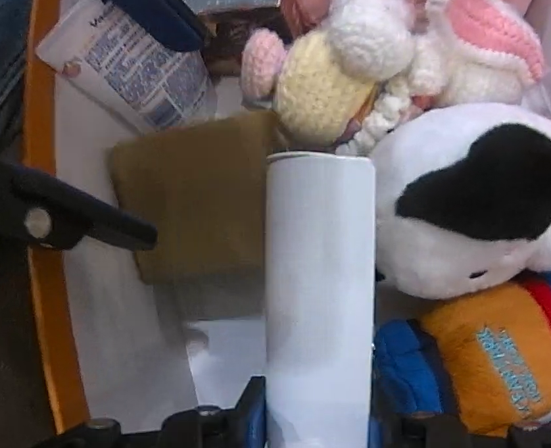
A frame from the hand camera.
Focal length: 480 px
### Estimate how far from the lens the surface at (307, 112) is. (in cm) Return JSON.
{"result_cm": 19.0}

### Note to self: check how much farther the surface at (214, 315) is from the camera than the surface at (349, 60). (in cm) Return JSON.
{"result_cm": 4.8}

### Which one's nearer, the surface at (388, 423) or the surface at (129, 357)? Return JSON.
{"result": "surface at (388, 423)"}

